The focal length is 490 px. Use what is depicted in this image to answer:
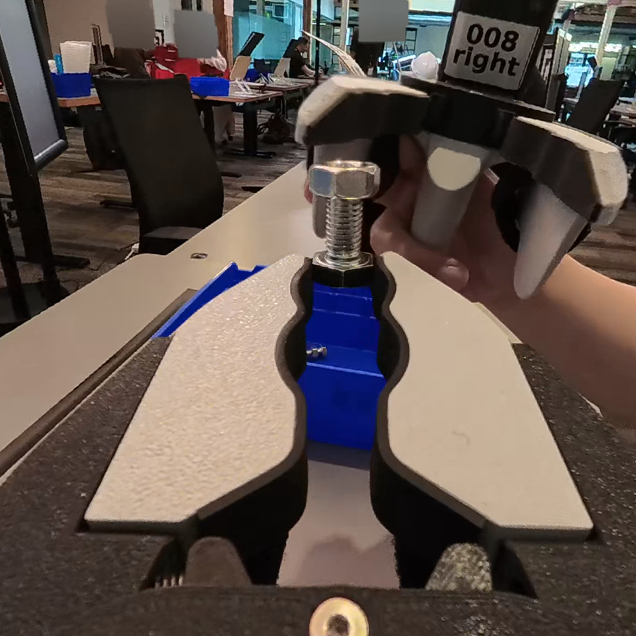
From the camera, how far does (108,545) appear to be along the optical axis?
0.209 feet

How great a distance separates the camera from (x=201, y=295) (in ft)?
1.891

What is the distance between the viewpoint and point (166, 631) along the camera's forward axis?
52 millimetres

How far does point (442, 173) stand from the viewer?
21.4 cm

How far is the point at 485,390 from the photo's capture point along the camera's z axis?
84 mm

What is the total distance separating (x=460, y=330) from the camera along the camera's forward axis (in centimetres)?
9.8

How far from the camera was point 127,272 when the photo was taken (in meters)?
0.863
